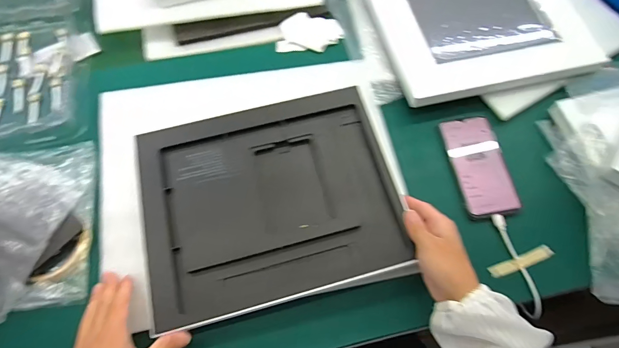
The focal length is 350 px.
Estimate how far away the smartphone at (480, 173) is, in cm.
47.6
